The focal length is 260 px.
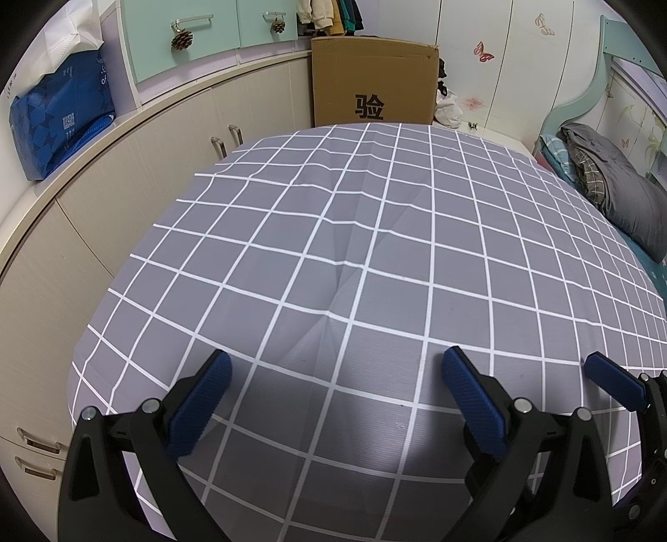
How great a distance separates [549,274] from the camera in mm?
146

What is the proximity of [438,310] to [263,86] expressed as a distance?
2.358 ft

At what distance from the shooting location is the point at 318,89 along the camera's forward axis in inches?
29.92

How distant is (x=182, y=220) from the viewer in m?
0.18

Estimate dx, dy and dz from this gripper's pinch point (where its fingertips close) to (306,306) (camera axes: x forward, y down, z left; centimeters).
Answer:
(0.4, -2.1, 1.5)

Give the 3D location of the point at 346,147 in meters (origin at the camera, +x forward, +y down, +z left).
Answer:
(0.239, -0.136, -0.011)

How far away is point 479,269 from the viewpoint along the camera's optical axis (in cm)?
14.8

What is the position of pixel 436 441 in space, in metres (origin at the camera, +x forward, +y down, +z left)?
(0.090, 0.070, -0.044)

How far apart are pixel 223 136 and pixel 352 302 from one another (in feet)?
1.81

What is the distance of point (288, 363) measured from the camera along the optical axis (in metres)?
0.12

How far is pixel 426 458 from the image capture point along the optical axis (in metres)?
0.09

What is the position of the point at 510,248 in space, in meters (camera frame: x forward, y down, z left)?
(0.160, -0.023, -0.132)

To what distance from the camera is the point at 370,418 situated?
0.327 ft

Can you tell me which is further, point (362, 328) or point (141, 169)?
point (141, 169)

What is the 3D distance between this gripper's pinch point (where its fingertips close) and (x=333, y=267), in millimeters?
46

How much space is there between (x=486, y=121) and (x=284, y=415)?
69.34 inches

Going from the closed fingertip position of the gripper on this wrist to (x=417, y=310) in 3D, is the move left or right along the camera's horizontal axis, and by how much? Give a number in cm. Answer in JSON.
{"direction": "right", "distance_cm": 4.4}

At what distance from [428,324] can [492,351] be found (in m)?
0.04

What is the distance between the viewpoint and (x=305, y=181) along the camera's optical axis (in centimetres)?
20.2

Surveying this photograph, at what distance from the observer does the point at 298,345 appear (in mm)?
121

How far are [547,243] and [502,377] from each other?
0.460 feet

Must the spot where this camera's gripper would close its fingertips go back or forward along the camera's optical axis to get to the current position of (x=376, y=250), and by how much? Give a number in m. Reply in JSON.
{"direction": "forward", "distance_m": 0.027}

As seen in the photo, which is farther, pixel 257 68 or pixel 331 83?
pixel 331 83

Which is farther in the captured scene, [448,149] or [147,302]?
[448,149]

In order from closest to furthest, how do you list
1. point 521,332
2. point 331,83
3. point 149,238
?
point 521,332
point 149,238
point 331,83

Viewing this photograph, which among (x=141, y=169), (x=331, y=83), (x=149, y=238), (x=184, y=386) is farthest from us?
(x=331, y=83)

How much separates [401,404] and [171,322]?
0.418ft
